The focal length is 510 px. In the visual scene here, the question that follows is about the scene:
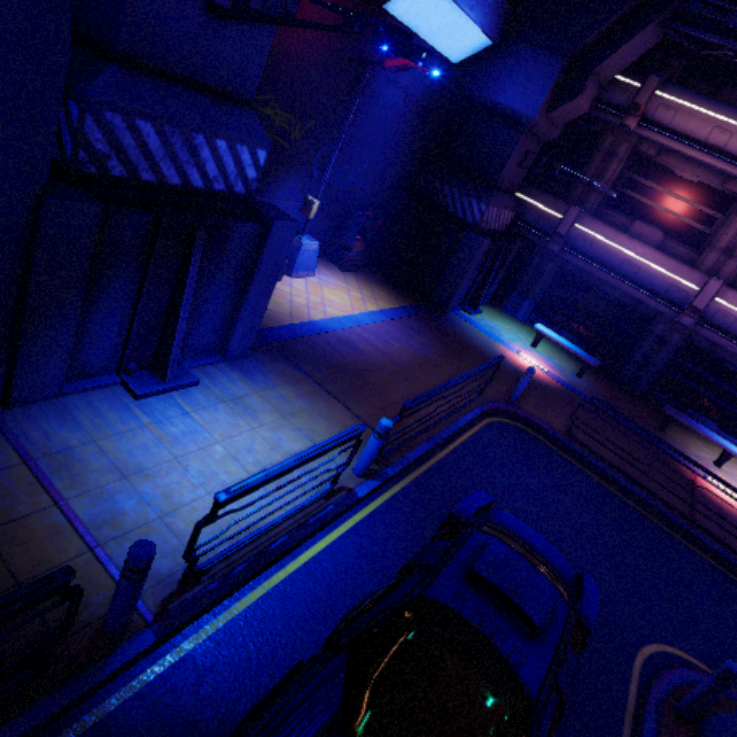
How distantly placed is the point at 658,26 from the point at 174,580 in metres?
17.6

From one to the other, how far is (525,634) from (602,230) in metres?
16.0

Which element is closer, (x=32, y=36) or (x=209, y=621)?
(x=32, y=36)

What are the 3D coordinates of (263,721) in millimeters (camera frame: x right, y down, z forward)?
(-774, 2610, 4037)

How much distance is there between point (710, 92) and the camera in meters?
15.8

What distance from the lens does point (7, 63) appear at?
14.3ft

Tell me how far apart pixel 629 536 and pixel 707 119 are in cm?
1312

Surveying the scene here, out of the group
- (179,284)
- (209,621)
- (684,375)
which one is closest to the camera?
(209,621)

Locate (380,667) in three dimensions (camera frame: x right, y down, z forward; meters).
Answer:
(0.11, 2.41, 4.35)

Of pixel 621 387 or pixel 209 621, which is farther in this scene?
pixel 621 387

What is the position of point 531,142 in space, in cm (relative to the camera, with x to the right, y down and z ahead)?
(541, -748, 1636)

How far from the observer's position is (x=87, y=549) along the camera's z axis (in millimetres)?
5518

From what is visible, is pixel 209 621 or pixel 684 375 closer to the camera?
pixel 209 621

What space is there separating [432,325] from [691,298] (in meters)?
8.73

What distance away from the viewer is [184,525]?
6225mm

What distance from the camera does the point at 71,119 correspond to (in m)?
5.73

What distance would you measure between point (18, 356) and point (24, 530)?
2054 mm

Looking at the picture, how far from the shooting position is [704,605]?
962cm

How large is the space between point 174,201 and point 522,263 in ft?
52.9

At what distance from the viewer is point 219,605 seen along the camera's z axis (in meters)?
5.82

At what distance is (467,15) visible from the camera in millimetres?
12962

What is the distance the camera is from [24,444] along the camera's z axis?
20.4 feet

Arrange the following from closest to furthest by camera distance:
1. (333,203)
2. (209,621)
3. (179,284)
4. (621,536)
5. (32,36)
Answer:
(32,36) < (209,621) < (179,284) < (621,536) < (333,203)
